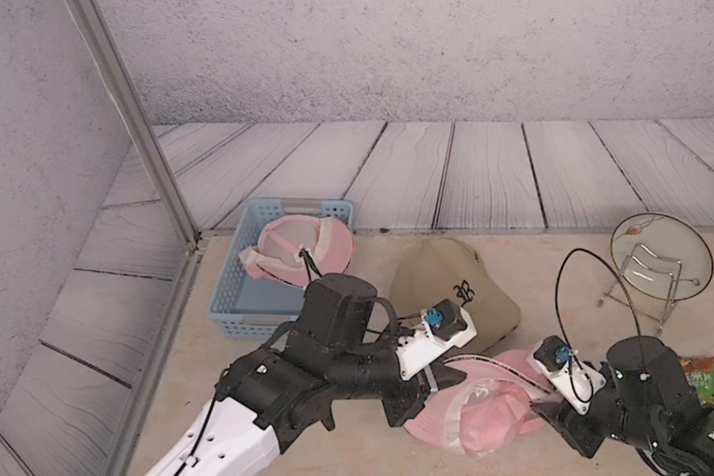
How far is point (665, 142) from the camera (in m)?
1.114
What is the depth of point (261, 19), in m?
0.939
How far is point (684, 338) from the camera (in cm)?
106.8
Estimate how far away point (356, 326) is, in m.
0.578
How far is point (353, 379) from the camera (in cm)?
60.3
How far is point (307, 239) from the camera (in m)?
1.125
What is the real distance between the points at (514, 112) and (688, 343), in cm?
50.8
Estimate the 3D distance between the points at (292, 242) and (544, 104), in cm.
51.5
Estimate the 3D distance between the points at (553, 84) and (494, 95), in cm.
10.1
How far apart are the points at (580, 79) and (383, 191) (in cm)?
42.2
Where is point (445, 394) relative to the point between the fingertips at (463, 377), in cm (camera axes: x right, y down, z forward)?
-2.1, 1.9, -1.1
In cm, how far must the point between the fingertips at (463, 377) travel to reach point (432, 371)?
8.0
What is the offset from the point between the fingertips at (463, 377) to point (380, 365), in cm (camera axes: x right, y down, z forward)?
-8.9, -2.7, -8.9
